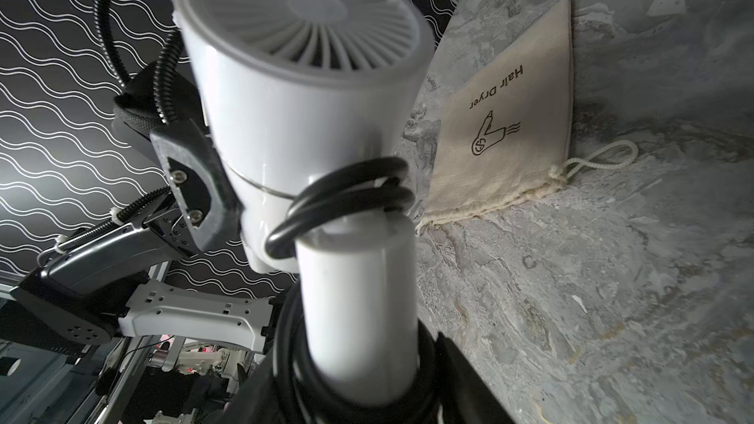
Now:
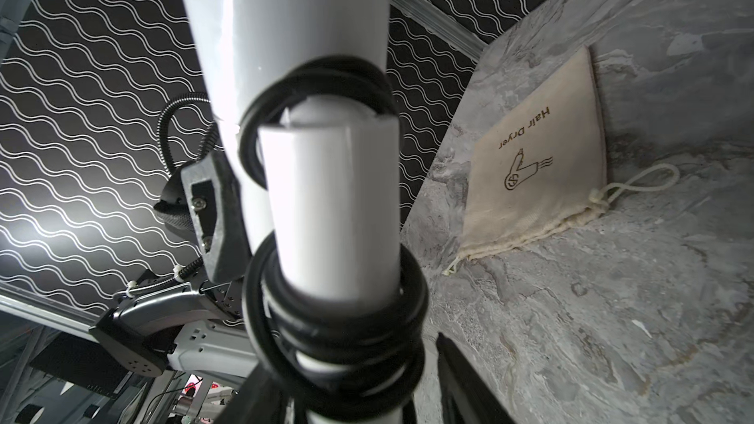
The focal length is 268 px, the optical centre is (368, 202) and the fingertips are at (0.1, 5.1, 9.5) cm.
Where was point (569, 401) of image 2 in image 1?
[509, 364]
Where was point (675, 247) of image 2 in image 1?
[621, 227]
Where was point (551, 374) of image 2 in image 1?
[496, 339]
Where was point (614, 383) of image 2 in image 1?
[548, 351]
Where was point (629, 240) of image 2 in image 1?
[581, 217]
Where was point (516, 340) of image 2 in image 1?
[468, 306]
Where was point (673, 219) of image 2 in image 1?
[624, 199]
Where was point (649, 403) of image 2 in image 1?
[576, 370]
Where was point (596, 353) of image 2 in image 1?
[536, 323]
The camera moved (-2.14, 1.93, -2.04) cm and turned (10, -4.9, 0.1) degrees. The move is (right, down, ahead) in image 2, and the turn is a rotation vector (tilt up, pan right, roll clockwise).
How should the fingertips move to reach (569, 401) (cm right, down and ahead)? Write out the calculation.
Match in image 1: (509, 364)
Lens distortion: small
With the camera's turn undone = (509, 364) rotated by (-10, 4.9, -0.1) degrees = (563, 448)
Shift in y = 448 - 401 = 47 px
Pixels from centre = 448 - 202 = 246 px
Depth = (focal length * move down - pixels from centre * move ahead) / shift = (268 * 1.93 - 246 * (-2.04)) / 47 = (517.24 - (-501.84)) / 47 = 1019.08 / 47 = 21.7 cm
Right of the camera: about 16.4 cm
Down from the camera: about 15.1 cm
Offset = (right, down, depth) - fingertips = (16.4, 15.1, 21.7) - (0.1, 5.1, 9.5) = (16.3, 10.0, 12.2) cm
Would the fingertips close on that exact spot? no
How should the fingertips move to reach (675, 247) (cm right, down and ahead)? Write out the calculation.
Match in image 1: (621, 227)
Lens distortion: small
With the camera's turn undone = (621, 227) rotated by (-10, 4.9, -0.1) degrees = (678, 280)
Shift in y = 280 - 247 = 33 px
Pixels from centre = 280 - 202 = 78 px
Depth = (focal length * move down - pixels from centre * move ahead) / shift = (268 * 1.93 - 78 * (-2.04)) / 33 = (517.24 - (-159.12)) / 33 = 676.36 / 33 = 20.5 cm
Right of the camera: about 23.6 cm
Down from the camera: about 3.2 cm
Offset = (right, down, depth) - fingertips = (23.6, 3.2, 20.5) - (0.1, 5.1, 9.5) = (23.5, -1.9, 11.0) cm
Would the fingertips close on that exact spot? no
